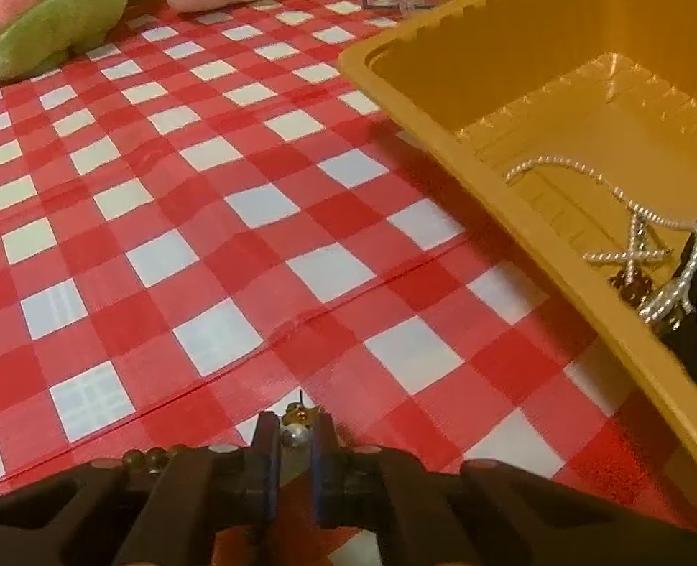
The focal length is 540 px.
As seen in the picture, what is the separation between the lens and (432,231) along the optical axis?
9.31 inches

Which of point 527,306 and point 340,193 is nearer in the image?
point 527,306

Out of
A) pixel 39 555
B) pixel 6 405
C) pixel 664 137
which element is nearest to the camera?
pixel 39 555

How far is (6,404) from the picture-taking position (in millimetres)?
167

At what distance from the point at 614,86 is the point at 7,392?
348 mm

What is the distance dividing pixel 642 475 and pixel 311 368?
124mm

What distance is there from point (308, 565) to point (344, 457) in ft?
0.180

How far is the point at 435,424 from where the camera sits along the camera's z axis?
17.0 centimetres

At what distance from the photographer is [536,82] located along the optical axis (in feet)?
0.940

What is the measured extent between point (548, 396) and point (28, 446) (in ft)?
0.604

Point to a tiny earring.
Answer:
[294,427]

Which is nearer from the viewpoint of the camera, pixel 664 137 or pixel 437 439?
pixel 437 439

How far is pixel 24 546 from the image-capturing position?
57mm

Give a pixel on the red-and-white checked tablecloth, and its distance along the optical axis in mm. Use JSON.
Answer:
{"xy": [84, 242], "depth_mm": 230}

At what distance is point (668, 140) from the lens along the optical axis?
0.247 meters

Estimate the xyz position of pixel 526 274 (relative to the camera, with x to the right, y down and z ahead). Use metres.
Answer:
(0.076, -0.004, 0.219)

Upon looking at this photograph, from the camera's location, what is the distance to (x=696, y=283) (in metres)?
0.153

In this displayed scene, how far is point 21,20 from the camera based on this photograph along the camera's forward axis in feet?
1.036

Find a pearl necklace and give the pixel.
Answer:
(651, 217)

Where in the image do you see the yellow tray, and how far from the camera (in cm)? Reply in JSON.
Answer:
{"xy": [465, 156], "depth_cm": 18.9}

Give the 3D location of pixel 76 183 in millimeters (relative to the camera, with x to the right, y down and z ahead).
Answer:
(-147, -55, 262)
